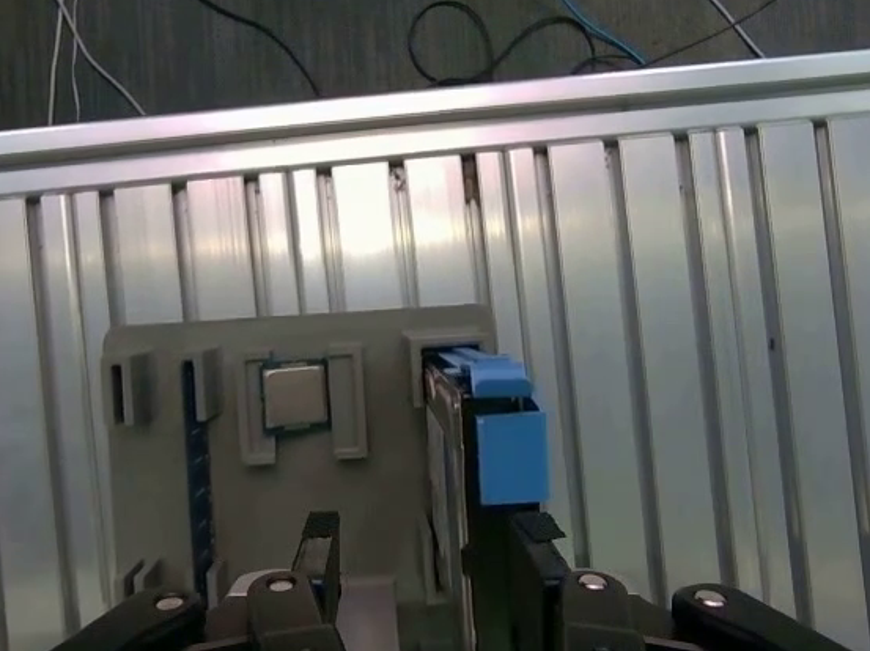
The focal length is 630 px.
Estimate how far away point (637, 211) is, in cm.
34.6
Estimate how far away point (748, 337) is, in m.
0.346
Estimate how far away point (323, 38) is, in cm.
119.5
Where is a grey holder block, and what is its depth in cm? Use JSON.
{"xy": [345, 357], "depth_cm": 32.4}
